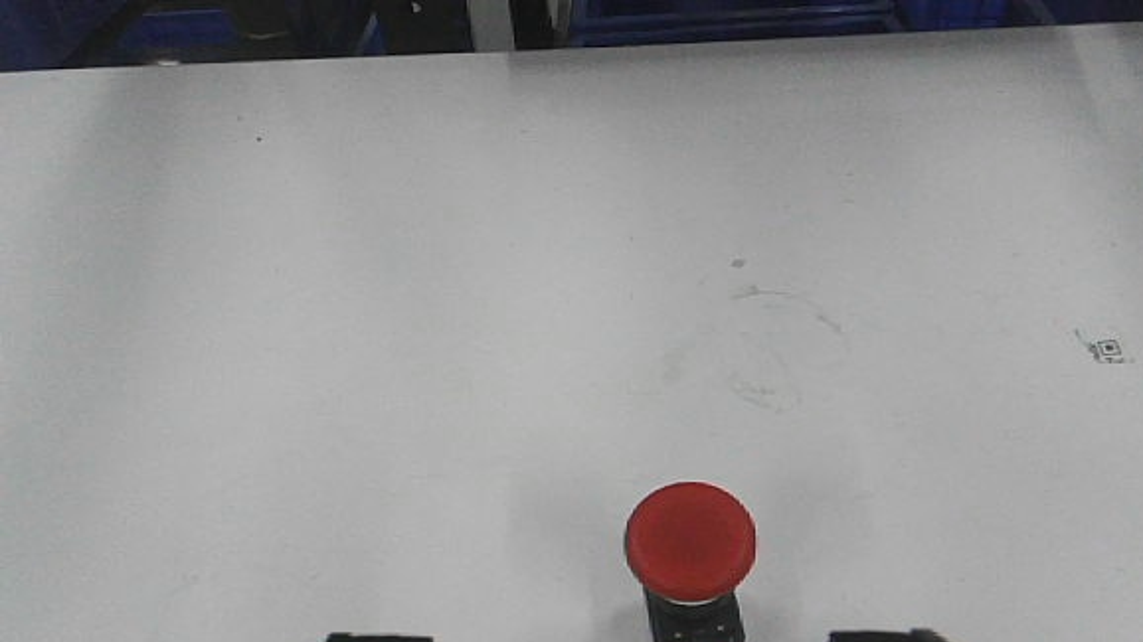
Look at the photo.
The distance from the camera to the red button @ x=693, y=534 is 28.3 centimetres.
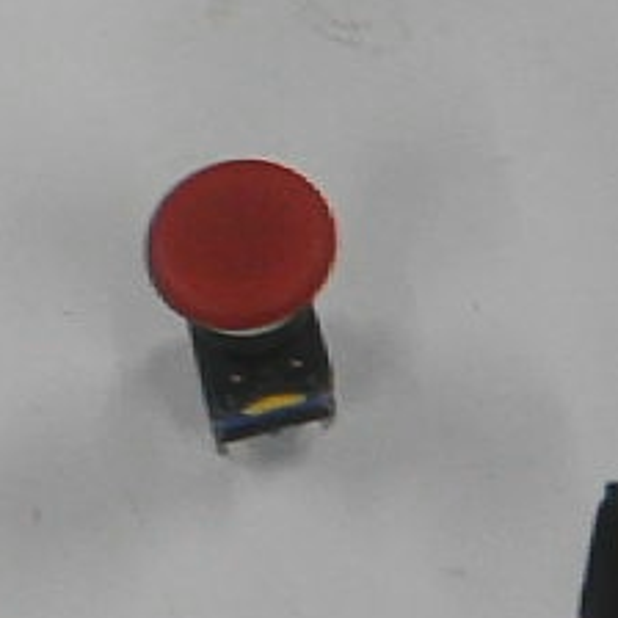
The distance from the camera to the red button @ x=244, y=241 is 27.1 centimetres.
